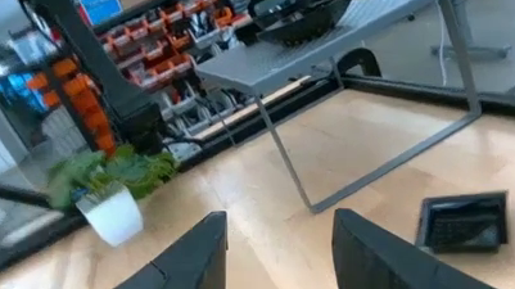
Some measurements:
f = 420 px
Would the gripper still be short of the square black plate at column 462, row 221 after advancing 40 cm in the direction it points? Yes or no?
no
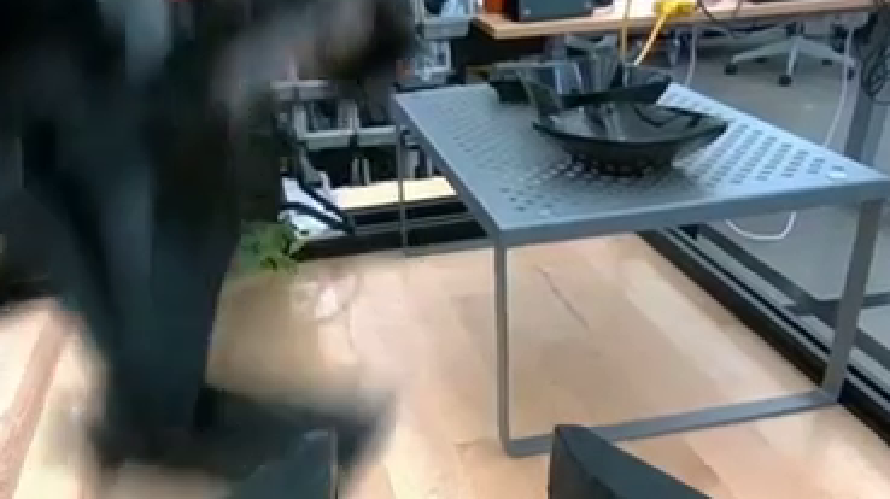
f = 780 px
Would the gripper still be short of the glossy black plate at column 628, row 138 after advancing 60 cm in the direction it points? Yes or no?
no
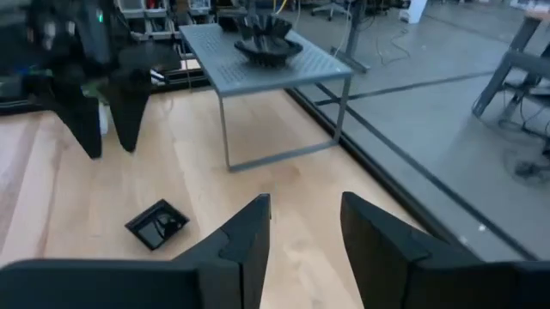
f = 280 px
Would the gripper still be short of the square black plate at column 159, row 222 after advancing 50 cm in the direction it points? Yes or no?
no
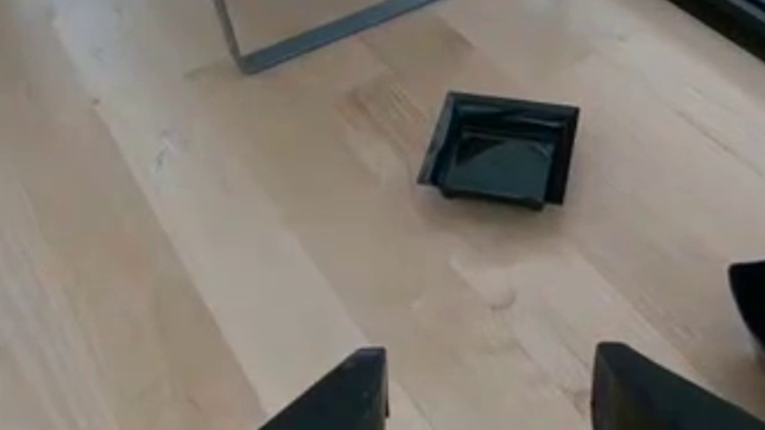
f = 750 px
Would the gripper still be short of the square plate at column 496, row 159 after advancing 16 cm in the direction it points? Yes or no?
yes
